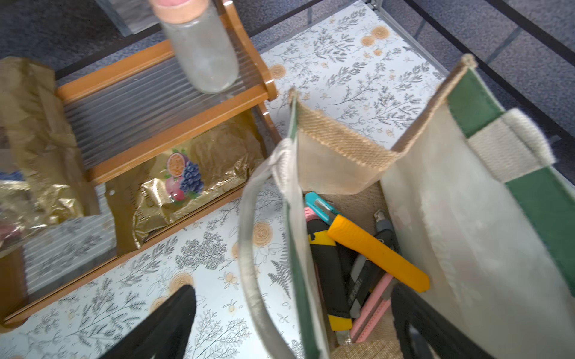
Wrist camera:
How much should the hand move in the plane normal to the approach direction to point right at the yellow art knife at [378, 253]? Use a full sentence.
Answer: The sideways and vertical offset from the gripper's axis to the yellow art knife at [378, 253] is 120 millimeters to the right and 124 millimeters down.
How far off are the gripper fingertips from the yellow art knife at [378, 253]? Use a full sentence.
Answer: The yellow art knife at [378, 253] lies roughly 224 millimeters from the fingertips.
